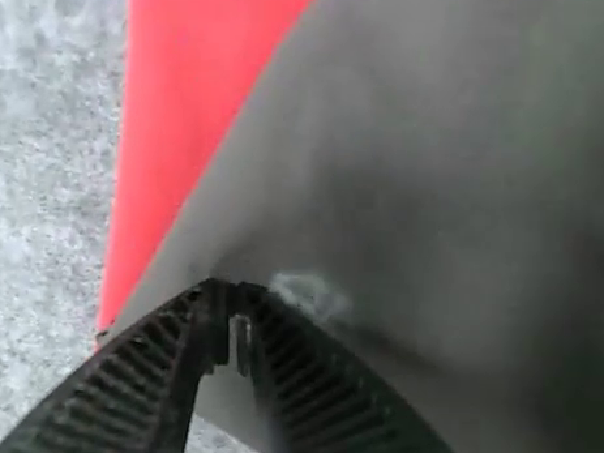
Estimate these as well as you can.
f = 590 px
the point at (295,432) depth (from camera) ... 9 cm
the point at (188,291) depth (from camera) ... 13 cm
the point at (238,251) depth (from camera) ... 14 cm
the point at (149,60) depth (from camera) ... 12 cm
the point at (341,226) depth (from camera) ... 13 cm
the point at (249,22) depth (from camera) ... 12 cm
